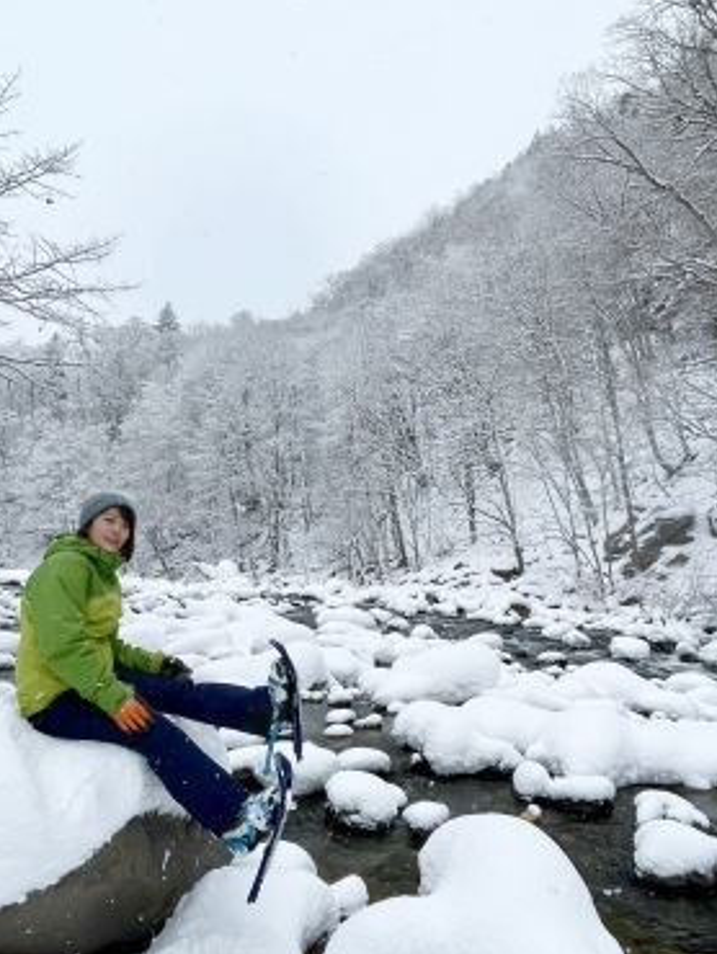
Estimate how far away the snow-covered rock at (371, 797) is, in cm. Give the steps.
Endpoints: (325, 801), (407, 801)
Real size ≈ 39.5 cm
Size in the image = 407 - 325 = 82 px
Focal length ≈ 630 px
Distance from the camera = focal length · real size / size in the image = 630 · 39.5 / 82 = 303.5 cm
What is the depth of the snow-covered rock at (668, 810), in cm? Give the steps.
Endpoints: (634, 818), (712, 823)
Real size ≈ 37.1 cm
Size in the image = √((712 - 634)² + (823 - 818)²) = 78 px
Distance from the camera = focal length · real size / size in the image = 630 · 37.1 / 78 = 299.7 cm
